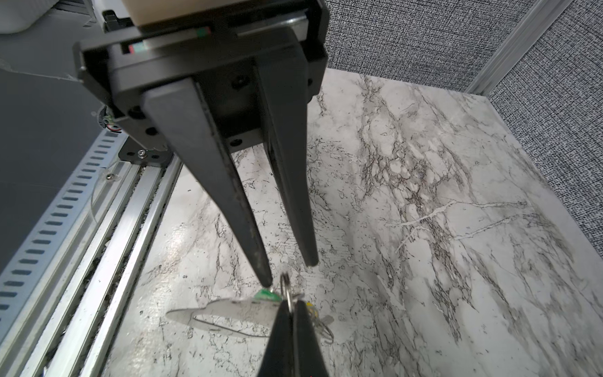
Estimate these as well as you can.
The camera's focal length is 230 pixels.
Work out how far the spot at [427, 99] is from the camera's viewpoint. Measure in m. 0.59
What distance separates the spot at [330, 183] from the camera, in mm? 387
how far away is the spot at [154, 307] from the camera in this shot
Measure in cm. 25
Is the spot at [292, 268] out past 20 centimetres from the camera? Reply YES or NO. YES
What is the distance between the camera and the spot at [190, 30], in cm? 9
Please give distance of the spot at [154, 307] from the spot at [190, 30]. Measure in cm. 27
